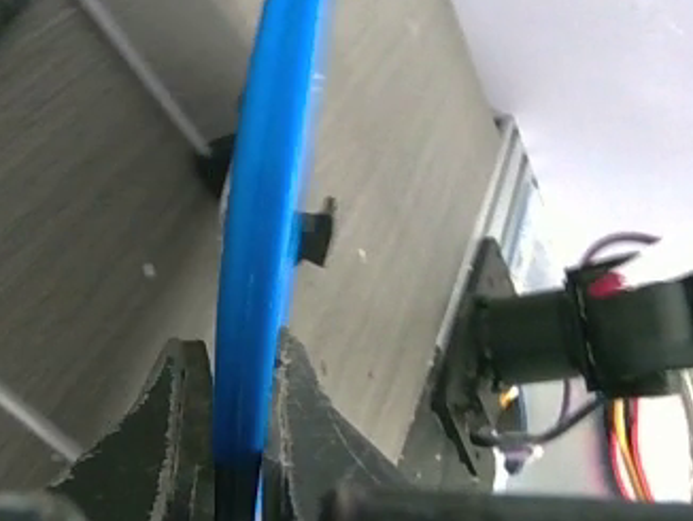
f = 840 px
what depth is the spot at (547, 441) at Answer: 0.668m
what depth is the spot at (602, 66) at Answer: 0.770m
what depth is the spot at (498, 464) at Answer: 0.602m
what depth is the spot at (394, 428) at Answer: 0.463m
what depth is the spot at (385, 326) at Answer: 0.479m
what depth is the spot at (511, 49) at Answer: 0.781m
